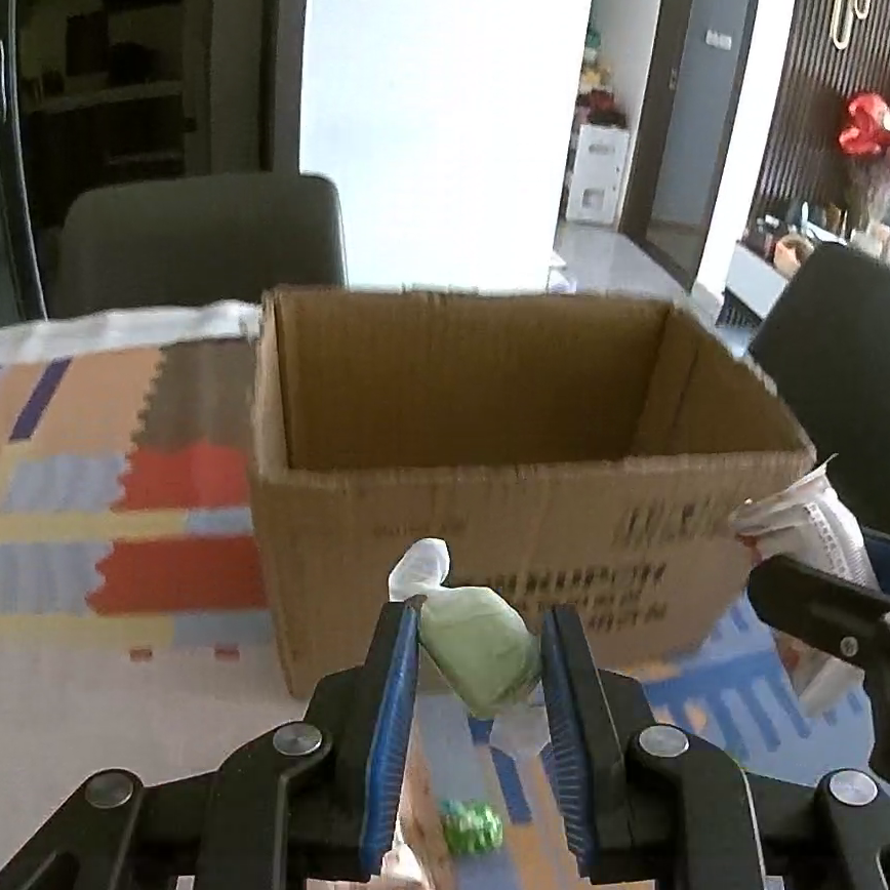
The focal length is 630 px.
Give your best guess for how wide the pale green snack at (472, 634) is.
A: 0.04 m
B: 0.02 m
B
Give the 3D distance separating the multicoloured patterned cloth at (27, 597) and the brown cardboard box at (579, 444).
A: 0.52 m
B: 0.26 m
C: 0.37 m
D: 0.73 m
C
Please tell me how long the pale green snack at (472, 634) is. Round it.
0.03 m
